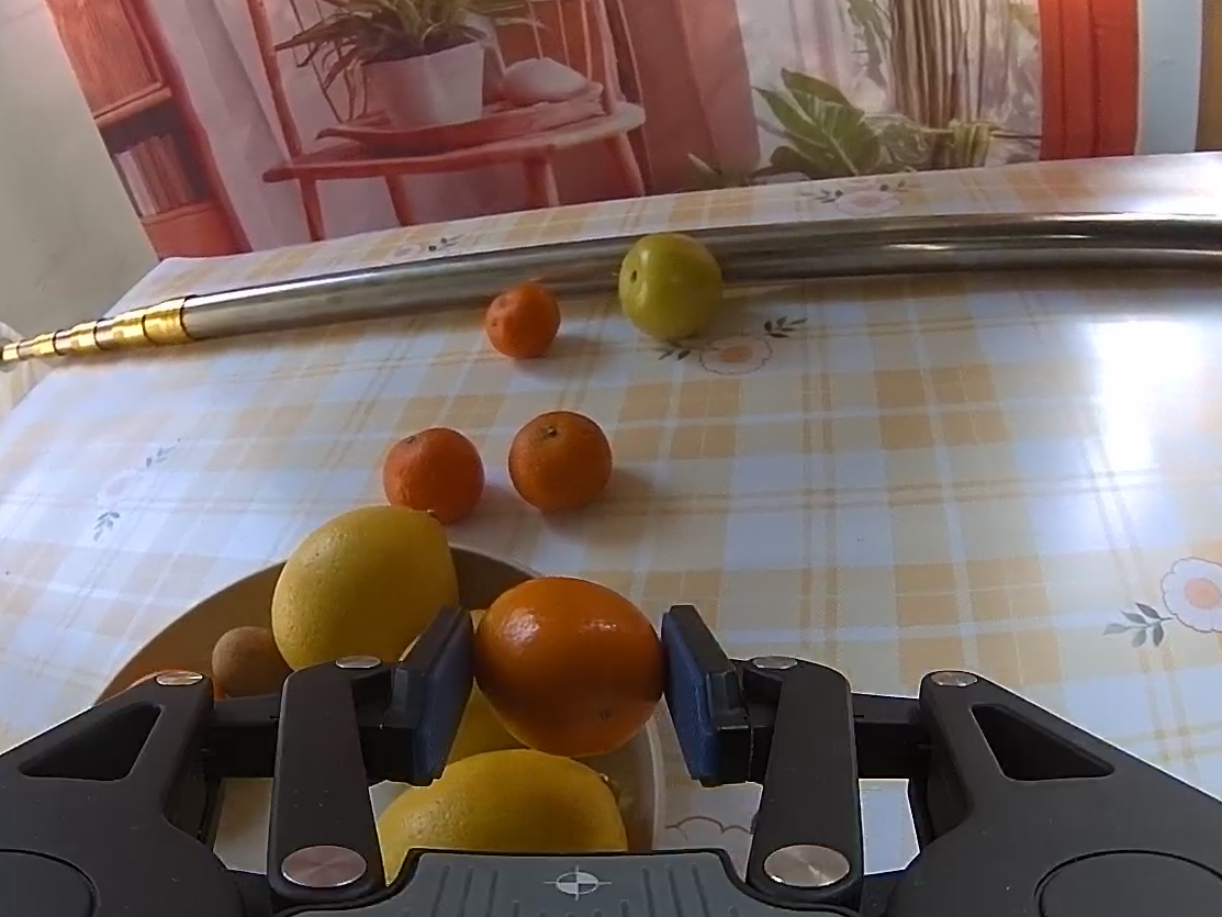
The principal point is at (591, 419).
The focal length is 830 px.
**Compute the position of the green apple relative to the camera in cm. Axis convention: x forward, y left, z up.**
34.9, -4.4, 6.5

